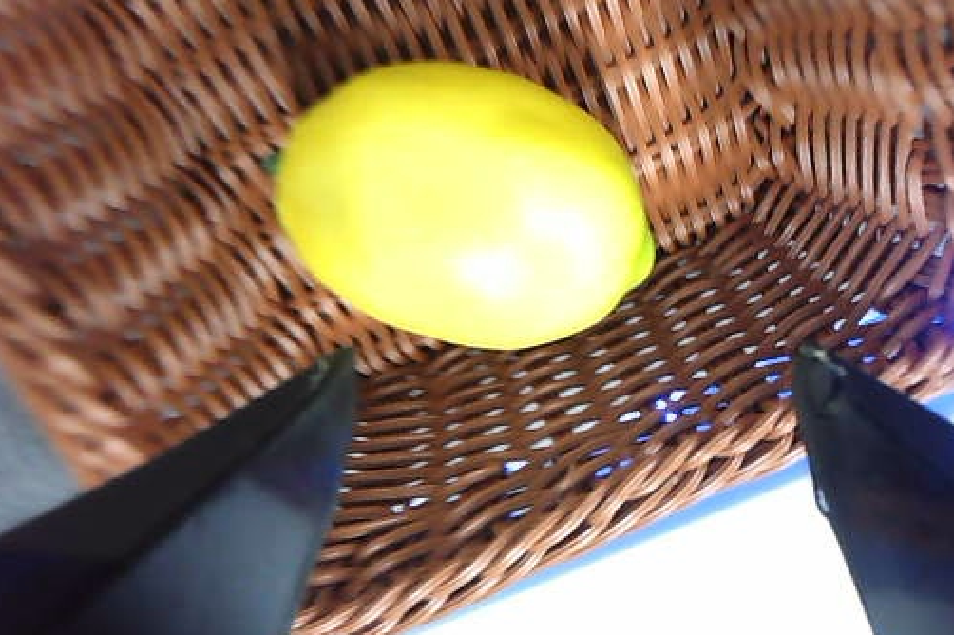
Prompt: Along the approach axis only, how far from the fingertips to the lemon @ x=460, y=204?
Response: The forward distance from the fingertips along the gripper's pointing direction to the lemon @ x=460, y=204 is 1.6 in.

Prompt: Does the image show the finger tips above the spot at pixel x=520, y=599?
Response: Yes.

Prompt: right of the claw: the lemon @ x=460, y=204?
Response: no

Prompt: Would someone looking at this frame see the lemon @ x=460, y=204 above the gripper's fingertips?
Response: Yes.

